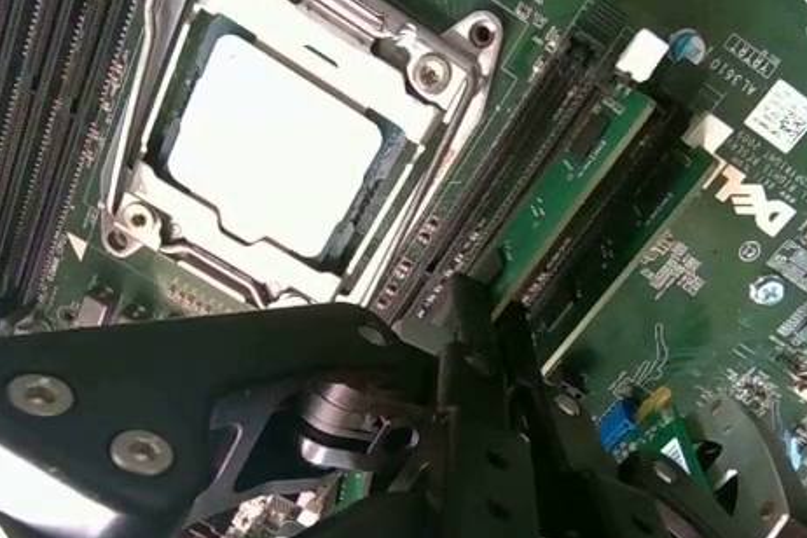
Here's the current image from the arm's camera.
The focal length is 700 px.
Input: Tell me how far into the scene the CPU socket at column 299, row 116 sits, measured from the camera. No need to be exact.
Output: That's 0.16 metres.
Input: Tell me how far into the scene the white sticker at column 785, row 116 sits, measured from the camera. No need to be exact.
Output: That's 0.15 metres.
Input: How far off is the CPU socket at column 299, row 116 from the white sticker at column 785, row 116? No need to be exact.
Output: It comes to 0.11 metres.
